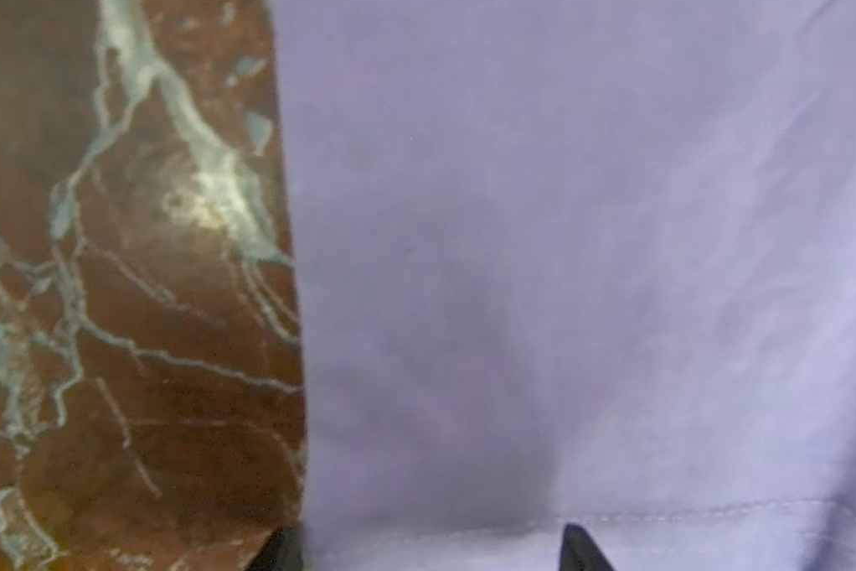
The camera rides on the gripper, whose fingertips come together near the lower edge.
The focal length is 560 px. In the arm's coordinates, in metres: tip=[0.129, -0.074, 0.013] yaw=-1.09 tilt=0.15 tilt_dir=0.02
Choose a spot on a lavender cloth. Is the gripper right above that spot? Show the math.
Lavender cloth: at (751, 38)
Where the gripper would land: (418, 513)
Offset right in the image ≈ 0.047 m
Offset up in the image ≈ 0.078 m
Image right, in the arm's axes = (cos(yaw), sin(yaw)) = (cos(-1.09), sin(-1.09)) = (0.462, -0.887)
Image up, in the arm's axes = (-sin(yaw), cos(yaw)) = (0.887, 0.462)
Move = offset right × image right + offset up × image up = 0.047 × (0.462, -0.887) + 0.078 × (0.887, 0.462) = (0.091, -0.006) m
Target = tip + move = (0.129, -0.074) + (0.091, -0.006) = (0.220, -0.080) m
Distance to move = √(0.091² + (-0.006)²) = 0.091 m
Lined up (within 0.02 m)? 0.091 ≥ 0.02, so no
